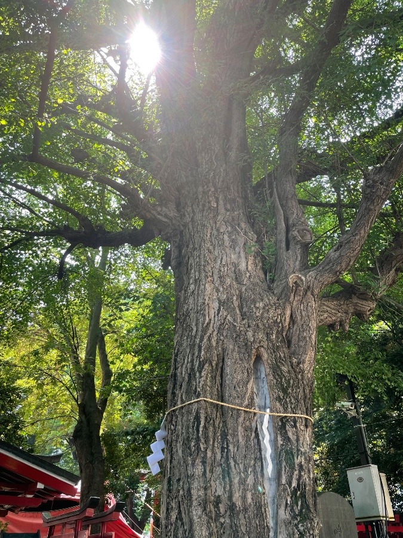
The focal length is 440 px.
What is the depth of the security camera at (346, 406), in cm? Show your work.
Opposite edges: (335, 405), (354, 404)
Physical span ≈ 38.2 cm
Apparent span = sqrt((354 - 335)^2 + (405 - 404)^2) = 19 px
Distance = focal length * physical span / apparent span = 440 * 38.2 / 19 = 884.6 cm
